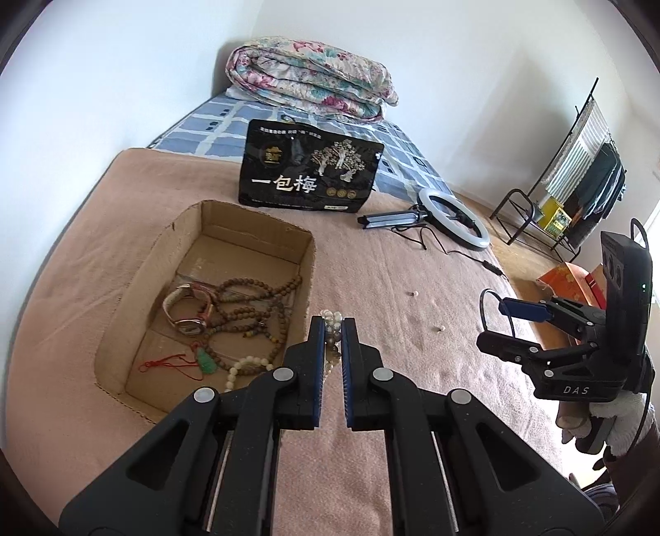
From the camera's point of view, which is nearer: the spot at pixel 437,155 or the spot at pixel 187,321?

The spot at pixel 187,321

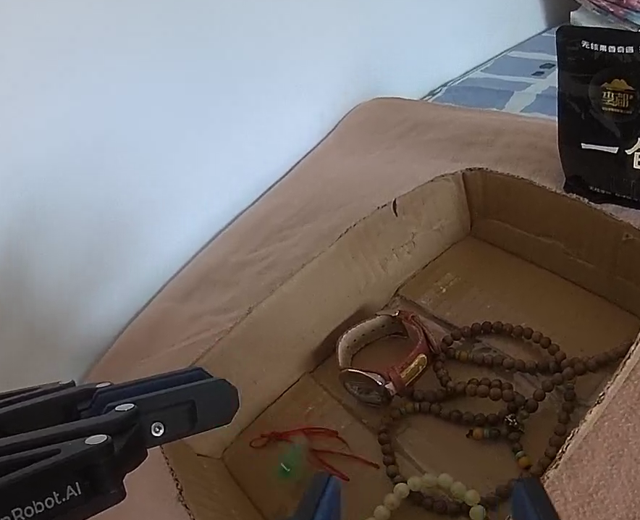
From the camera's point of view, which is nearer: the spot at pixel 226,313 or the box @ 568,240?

The box @ 568,240

